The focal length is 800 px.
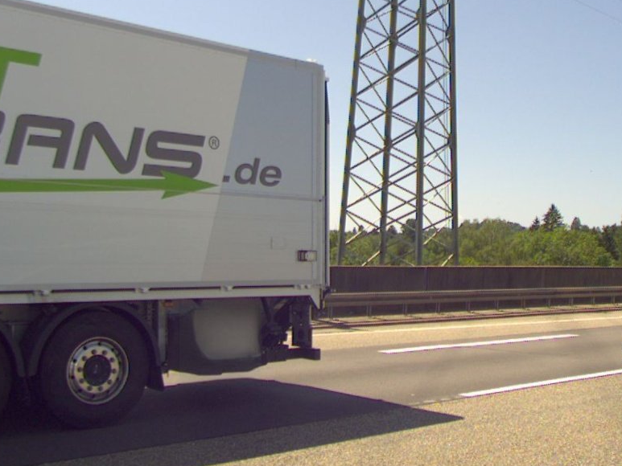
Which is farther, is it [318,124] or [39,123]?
[318,124]

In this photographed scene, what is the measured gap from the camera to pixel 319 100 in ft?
29.3

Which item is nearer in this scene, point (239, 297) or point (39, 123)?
point (39, 123)

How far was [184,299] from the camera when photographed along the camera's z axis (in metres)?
8.48

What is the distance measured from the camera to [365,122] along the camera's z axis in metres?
56.0

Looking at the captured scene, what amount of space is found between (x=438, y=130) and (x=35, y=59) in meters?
53.5

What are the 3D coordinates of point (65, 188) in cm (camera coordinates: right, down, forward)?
(-215, -37, 707)

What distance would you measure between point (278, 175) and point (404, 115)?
53223 mm

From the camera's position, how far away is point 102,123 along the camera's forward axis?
23.9 feet

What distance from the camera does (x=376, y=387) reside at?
31.4 ft

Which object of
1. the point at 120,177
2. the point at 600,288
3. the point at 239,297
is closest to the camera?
the point at 120,177

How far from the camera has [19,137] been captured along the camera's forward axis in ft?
22.4

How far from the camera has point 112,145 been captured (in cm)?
734

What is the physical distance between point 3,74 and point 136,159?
135cm

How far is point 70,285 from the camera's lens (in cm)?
706

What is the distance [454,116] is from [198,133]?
2046 inches

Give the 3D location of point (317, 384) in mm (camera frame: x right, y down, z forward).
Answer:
(90, 1830, 9923)

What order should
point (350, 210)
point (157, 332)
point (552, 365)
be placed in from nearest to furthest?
point (157, 332) < point (552, 365) < point (350, 210)

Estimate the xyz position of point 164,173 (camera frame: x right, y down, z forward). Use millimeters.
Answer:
(-1397, -537, 7684)

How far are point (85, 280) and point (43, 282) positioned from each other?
15.1 inches

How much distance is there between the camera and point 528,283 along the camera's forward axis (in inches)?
1035

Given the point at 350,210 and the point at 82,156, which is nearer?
the point at 82,156

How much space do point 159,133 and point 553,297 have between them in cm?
2207
